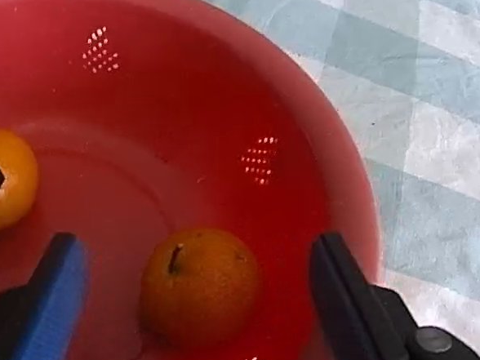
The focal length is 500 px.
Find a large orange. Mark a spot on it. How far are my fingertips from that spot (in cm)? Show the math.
Where the fingertips would meet: at (198, 254), depth ≈ 12.9 cm
Large orange: at (200, 288), depth ≈ 14.1 cm
Forward = object depth − fingertip depth = 14.1 − 12.9 = 1.2 cm
Right of the fingertips ≈ 0.1 cm
Down from the fingertips ≈ 1.4 cm
Straight-line distance = √(forward² + right² + down²) = √(1.2² + 0.1² + 1.4²) = 1.8 cm
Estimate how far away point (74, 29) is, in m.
0.200
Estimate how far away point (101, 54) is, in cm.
20.3
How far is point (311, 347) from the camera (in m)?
0.112
